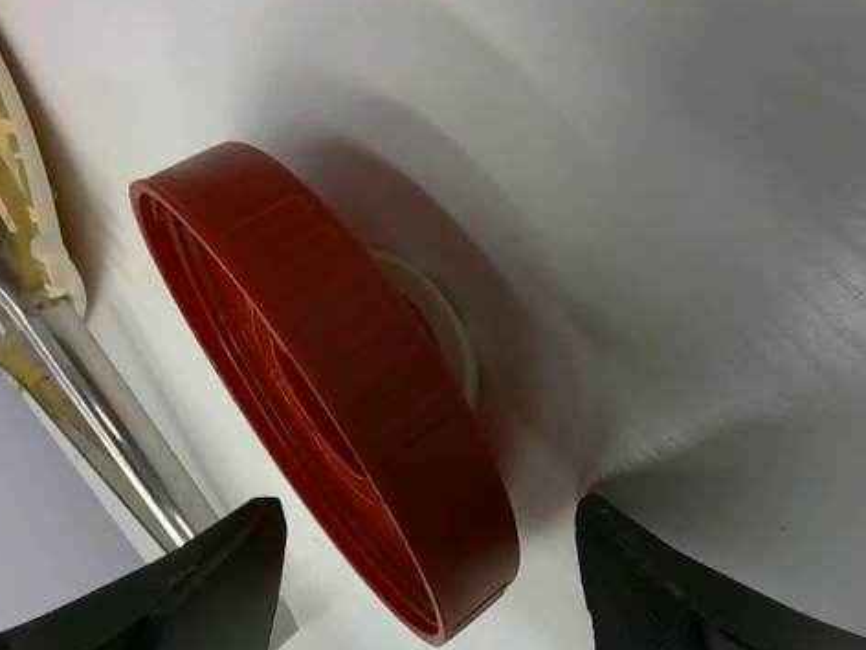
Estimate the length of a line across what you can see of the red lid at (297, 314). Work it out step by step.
Actual size ~ 9.7 cm
Edge pixels: (193, 157), (490, 604)
Size in the image = sqrt((490 - 193)**2 + (604 - 157)**2) = 537 px
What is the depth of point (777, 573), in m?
0.120
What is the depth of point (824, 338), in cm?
9.5
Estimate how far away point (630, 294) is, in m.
0.115
